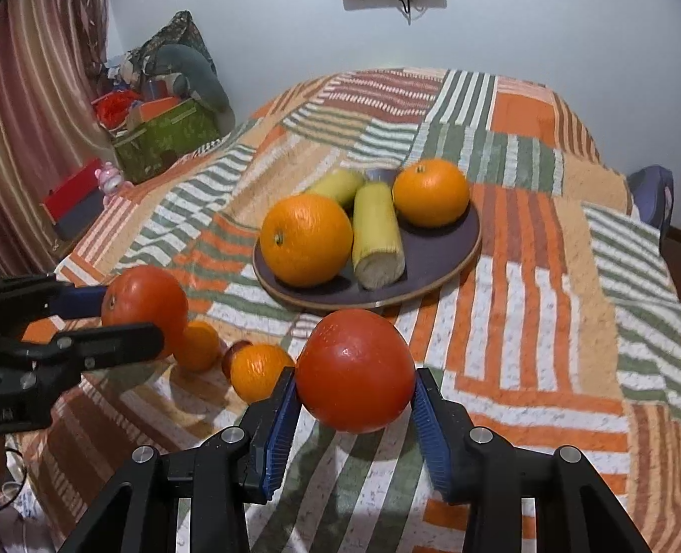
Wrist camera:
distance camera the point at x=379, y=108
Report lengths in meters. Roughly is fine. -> The point at x=379, y=108 sits about 0.46 meters away.
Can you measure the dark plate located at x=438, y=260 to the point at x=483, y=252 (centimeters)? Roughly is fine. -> Around 4 centimeters.
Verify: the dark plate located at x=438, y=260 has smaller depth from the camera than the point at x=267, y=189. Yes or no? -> yes
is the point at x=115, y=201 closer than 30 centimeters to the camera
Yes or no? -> no
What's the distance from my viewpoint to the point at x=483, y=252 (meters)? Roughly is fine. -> 0.22 meters.
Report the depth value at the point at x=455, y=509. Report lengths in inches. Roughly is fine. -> Around 4 inches.
